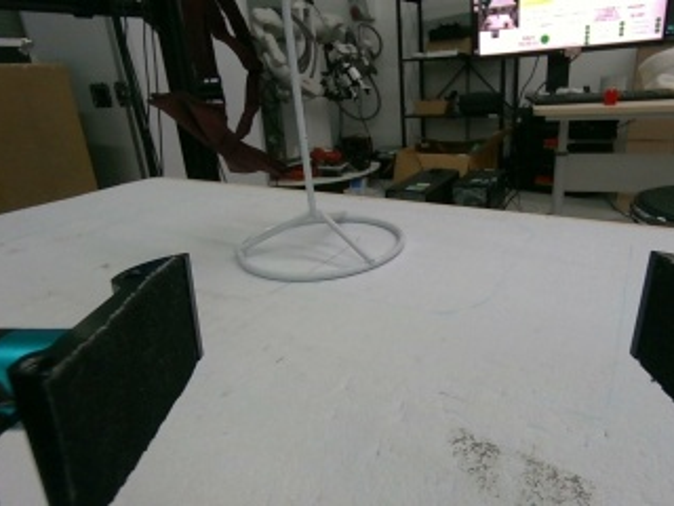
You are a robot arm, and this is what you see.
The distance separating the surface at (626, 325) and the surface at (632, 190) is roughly 172.9 cm.
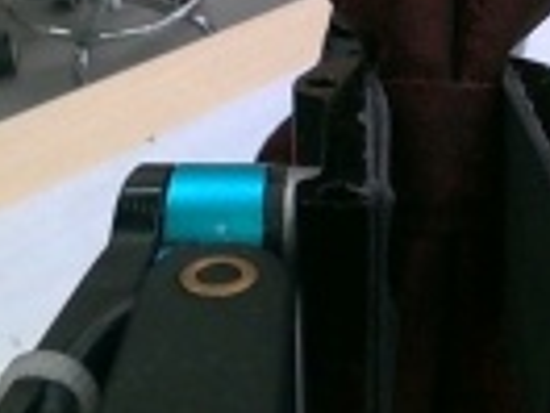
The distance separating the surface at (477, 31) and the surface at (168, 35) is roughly 151.7 cm.
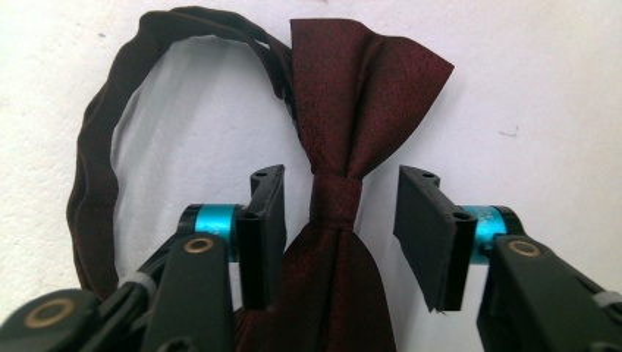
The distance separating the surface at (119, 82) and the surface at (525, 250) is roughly 13.4 cm.
